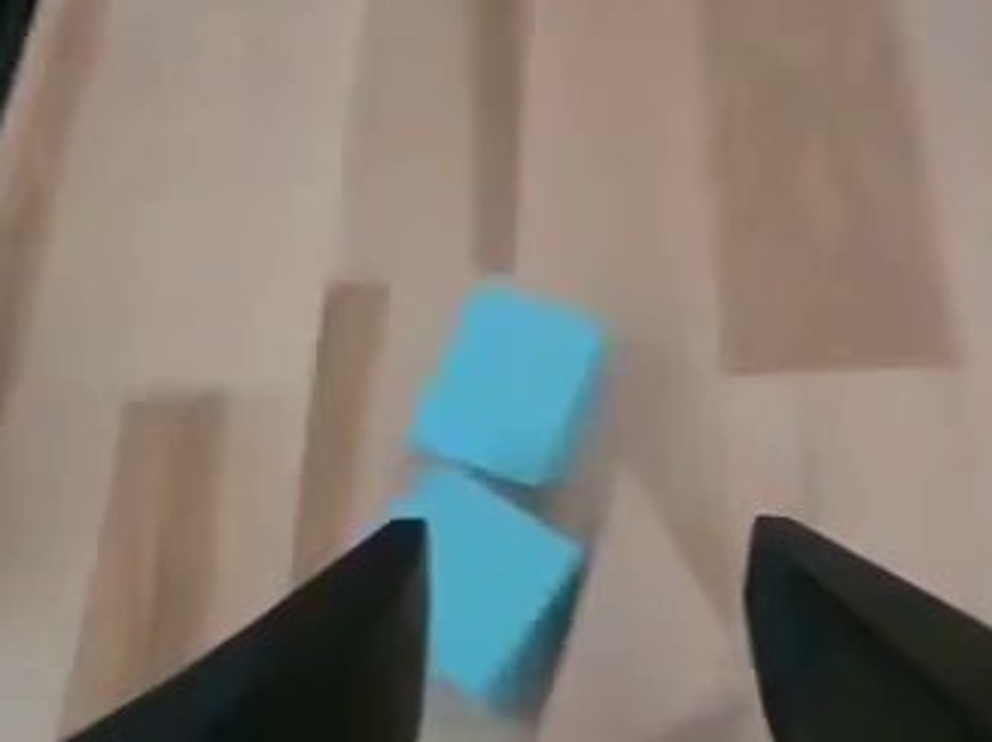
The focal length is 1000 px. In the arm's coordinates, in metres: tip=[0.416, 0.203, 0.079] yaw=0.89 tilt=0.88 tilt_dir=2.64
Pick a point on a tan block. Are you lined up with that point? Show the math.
Tan block: pixel (616, 640)
Where the gripper would land if lowered straight down: (644, 688)
Gap right in the picture ≈ -0.003 m
Gap up in the picture ≈ 0.007 m
Picture right, in the arm's axes = (cos(yaw), sin(yaw)) = (cos(0.89), sin(0.89)) = (0.629, 0.777)
Picture up, in the arm's axes = (-sin(yaw), cos(yaw)) = (-0.777, 0.629)
Move = gap right × picture right + gap up × picture up = -0.003 × (0.629, 0.777) + 0.007 × (-0.777, 0.629) = (-0.007, 0.002) m
New position = tip + move = (0.416, 0.203) + (-0.007, 0.002) = (0.409, 0.205) m
Length of the move = √((-0.007)² + 0.002²) = 0.007 m
Lined up (within 0.02 m)? 0.007 < 0.02, so yes
